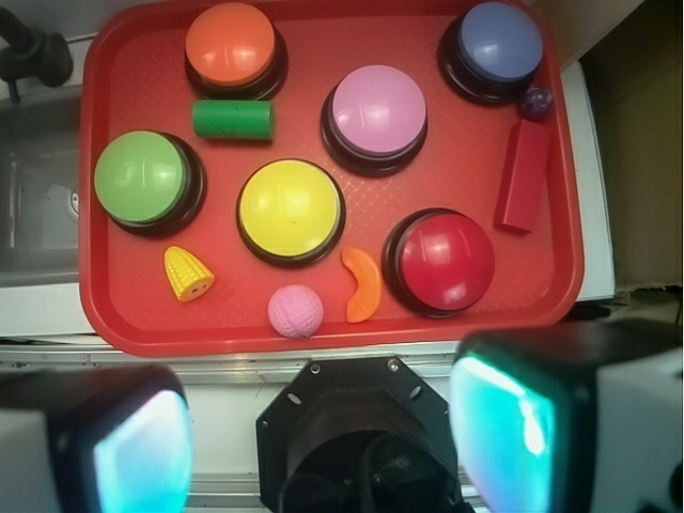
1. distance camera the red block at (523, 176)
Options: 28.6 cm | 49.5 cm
28.6 cm
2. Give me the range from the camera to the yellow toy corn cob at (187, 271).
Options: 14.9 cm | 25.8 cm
25.8 cm
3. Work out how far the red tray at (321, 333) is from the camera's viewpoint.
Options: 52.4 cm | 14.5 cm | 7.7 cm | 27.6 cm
27.6 cm
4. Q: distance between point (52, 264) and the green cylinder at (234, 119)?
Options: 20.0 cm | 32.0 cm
20.0 cm
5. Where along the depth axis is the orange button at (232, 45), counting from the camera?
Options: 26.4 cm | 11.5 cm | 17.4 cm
26.4 cm
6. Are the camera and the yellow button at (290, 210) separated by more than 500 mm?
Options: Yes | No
No
